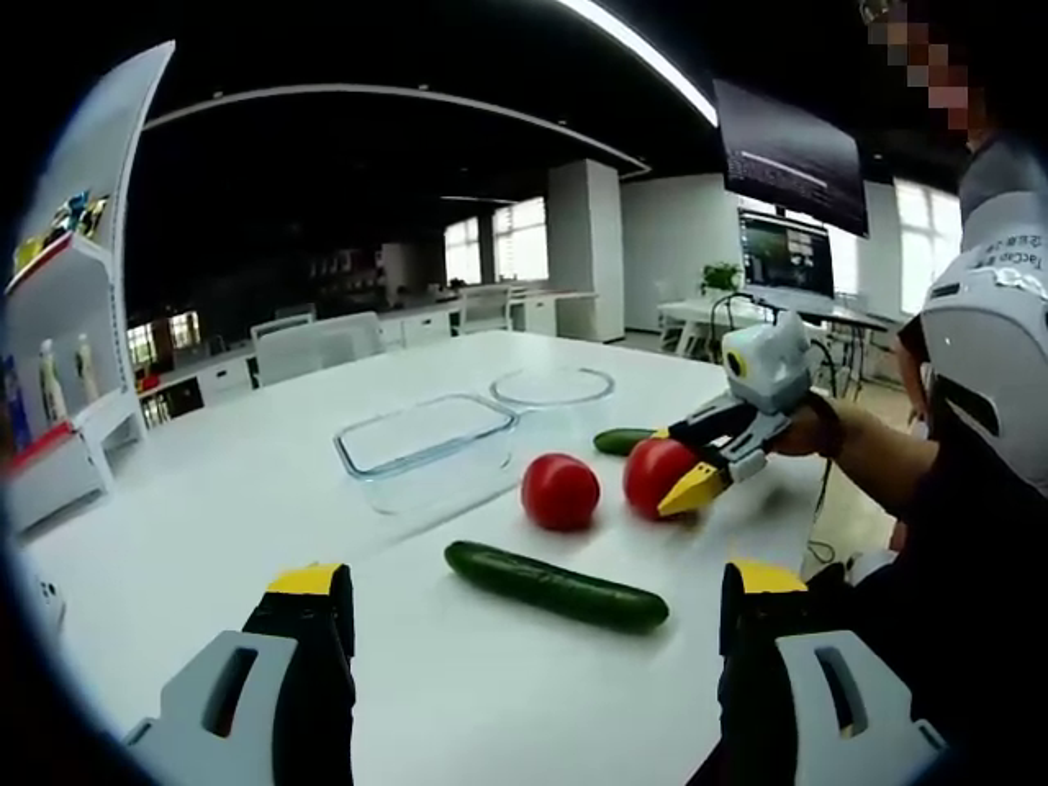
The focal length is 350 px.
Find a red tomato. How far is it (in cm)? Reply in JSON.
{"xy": [559, 490], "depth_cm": 27.2}
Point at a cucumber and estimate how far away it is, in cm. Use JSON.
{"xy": [577, 596], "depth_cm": 19.0}
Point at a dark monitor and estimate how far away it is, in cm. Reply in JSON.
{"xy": [783, 252], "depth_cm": 70.7}
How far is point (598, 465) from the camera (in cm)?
38.8
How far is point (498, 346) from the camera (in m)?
1.063
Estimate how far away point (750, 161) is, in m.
0.555
